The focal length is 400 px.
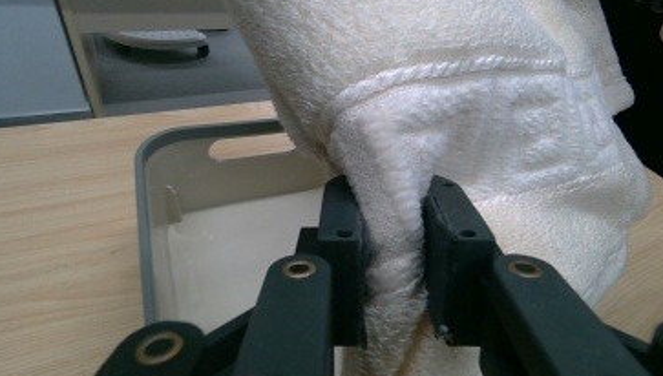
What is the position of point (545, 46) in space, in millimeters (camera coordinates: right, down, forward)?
(65, -43, 116)

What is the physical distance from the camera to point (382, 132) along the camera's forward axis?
0.09 meters

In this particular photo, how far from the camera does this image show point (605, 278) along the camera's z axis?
0.433 ft

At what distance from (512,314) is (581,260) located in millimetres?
72

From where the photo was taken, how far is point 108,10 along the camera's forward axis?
1.20 metres

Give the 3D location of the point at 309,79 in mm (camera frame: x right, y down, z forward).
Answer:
(-5, -25, 90)

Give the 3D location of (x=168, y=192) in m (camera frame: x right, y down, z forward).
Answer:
(-0.136, 0.004, 0.337)

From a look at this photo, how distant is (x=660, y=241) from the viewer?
0.43 metres

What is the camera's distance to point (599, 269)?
0.12 metres

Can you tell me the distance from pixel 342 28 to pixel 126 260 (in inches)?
12.07

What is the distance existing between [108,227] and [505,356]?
0.36 m

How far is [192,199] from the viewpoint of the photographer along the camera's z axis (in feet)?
1.18

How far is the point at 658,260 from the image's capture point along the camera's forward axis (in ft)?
1.34

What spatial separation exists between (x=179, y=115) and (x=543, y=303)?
1.625 feet

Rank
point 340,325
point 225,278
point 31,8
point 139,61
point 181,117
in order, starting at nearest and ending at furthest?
1. point 340,325
2. point 225,278
3. point 181,117
4. point 31,8
5. point 139,61

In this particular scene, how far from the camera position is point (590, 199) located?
126 millimetres

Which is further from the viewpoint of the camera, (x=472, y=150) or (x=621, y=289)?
(x=621, y=289)

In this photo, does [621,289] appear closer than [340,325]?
No

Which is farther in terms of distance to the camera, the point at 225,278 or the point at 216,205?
the point at 216,205

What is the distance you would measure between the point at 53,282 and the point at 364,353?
30.6 centimetres

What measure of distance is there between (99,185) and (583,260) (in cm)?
40.2

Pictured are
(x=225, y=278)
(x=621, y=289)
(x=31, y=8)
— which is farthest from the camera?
(x=31, y=8)

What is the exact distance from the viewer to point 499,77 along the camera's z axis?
106mm
